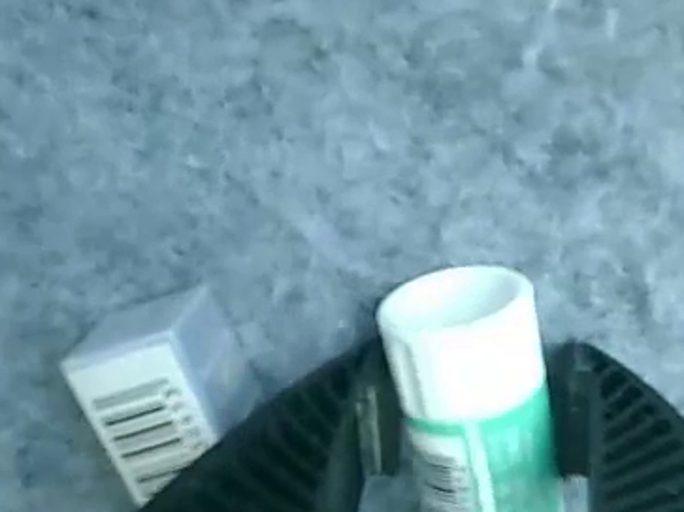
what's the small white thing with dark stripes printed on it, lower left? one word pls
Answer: Box
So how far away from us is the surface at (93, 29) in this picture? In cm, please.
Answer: Approximately 10.8 cm.
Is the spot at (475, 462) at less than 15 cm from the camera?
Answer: Yes.
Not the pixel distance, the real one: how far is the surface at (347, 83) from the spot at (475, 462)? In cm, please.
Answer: Approximately 5.0 cm.
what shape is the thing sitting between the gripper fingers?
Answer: It's a cylinder.
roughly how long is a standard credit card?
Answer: About 8.6 cm
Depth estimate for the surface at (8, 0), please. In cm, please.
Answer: Approximately 10.8 cm.
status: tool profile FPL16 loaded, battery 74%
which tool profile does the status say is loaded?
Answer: The loaded tool profile is FPL16.
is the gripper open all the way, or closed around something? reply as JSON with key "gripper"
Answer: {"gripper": "closed around something"}
